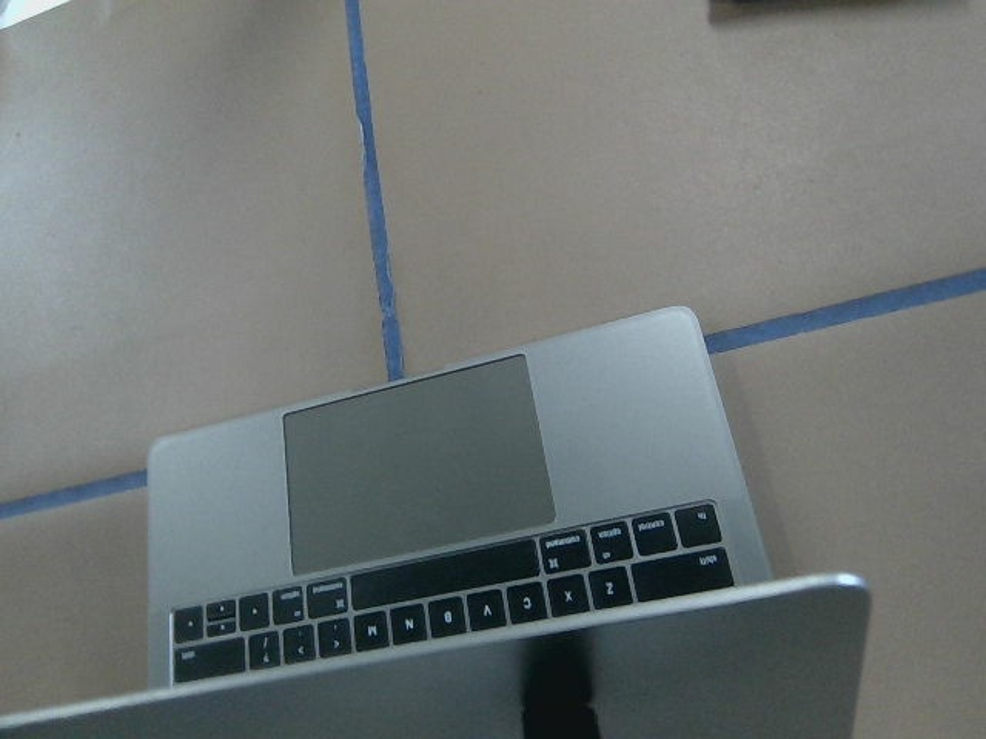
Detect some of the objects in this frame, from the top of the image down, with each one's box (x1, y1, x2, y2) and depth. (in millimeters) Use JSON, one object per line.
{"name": "silver laptop", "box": [148, 308, 770, 687], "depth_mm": 329}
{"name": "black object", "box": [675, 503, 721, 547], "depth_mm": 309}
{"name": "black object", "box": [632, 513, 676, 556], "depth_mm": 313}
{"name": "black object", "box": [590, 522, 633, 565], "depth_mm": 317}
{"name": "black object", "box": [541, 530, 590, 574], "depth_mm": 321}
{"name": "black object", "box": [351, 540, 539, 610], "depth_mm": 327}
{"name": "black object", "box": [632, 548, 733, 600], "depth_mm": 303}
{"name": "black object", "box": [589, 567, 633, 610], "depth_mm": 311}
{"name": "black object", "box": [548, 574, 590, 616], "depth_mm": 315}
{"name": "silver laptop", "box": [0, 576, 869, 739], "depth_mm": 145}
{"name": "black object", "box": [307, 579, 348, 619], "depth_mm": 346}
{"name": "black object", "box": [507, 582, 547, 624], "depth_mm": 318}
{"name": "black object", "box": [273, 587, 304, 624], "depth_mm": 351}
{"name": "black object", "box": [467, 590, 507, 630], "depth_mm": 323}
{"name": "black object", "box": [428, 597, 467, 637], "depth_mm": 327}
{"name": "black object", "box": [390, 605, 427, 645], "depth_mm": 331}
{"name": "black object", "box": [173, 607, 203, 644], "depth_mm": 362}
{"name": "black object", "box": [354, 611, 388, 651], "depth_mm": 335}
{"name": "black object", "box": [317, 619, 353, 657], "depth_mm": 339}
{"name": "black object", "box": [174, 637, 246, 682], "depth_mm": 351}

